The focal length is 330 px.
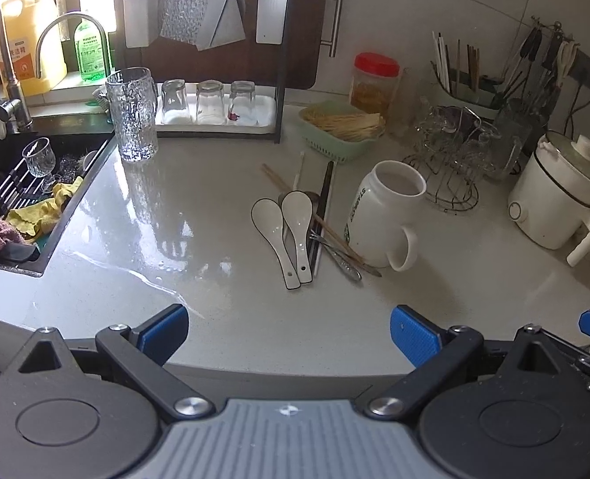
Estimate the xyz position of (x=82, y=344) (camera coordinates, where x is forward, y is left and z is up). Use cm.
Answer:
(8.2, 6.5, -3.3)

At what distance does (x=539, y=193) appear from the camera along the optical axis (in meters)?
0.473

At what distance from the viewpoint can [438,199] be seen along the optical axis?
0.552 m

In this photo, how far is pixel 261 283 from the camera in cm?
40.5

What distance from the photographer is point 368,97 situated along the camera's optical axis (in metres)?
0.613

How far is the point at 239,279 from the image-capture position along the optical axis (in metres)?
0.404

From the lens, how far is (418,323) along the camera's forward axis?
4.60 inches

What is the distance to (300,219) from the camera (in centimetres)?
45.8

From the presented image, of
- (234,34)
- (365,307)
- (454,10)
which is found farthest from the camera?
(454,10)

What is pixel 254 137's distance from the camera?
23.69 inches

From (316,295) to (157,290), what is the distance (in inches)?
7.68

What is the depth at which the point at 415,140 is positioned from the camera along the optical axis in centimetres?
55.4

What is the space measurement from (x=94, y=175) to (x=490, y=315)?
679 mm

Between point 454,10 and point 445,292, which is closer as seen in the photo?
point 445,292

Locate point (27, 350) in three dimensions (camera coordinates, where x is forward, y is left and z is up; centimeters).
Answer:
(6.8, 7.7, -3.3)

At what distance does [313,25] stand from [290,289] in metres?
0.485

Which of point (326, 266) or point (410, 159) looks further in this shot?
point (410, 159)

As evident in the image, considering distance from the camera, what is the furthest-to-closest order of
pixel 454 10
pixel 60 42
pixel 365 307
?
pixel 60 42 → pixel 454 10 → pixel 365 307

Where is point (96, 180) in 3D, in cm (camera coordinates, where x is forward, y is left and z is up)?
(49.1, 34.3, 10.0)

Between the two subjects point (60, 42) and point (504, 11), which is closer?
point (504, 11)

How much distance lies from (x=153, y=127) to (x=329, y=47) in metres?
0.371

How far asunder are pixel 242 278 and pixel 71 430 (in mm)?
363

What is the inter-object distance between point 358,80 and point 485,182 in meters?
0.349
